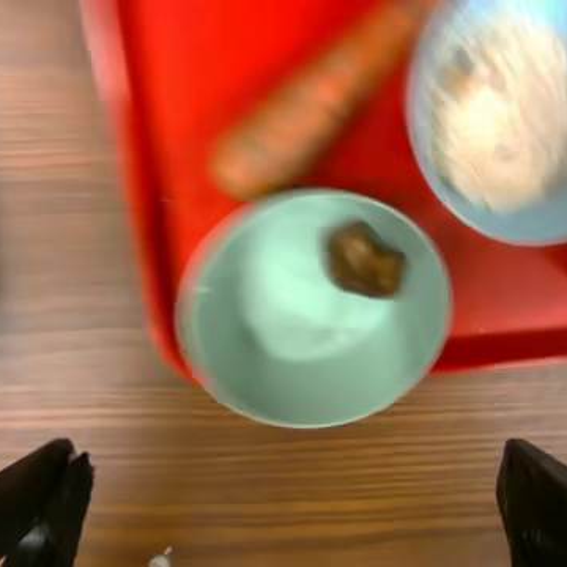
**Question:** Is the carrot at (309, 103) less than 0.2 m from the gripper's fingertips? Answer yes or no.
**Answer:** Yes.

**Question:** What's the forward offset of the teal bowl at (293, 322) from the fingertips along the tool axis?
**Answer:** About 16.7 cm.

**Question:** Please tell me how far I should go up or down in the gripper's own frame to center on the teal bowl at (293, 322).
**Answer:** Down 6.6 cm.

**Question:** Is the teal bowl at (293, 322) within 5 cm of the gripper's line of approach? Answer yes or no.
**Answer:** No.

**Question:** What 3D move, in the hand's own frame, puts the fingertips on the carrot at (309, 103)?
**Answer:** Right 0.7 cm; up 4.8 cm; forward 14.3 cm.

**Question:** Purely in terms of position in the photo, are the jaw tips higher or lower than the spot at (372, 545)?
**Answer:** Higher.

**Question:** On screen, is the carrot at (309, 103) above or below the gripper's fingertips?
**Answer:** Above.

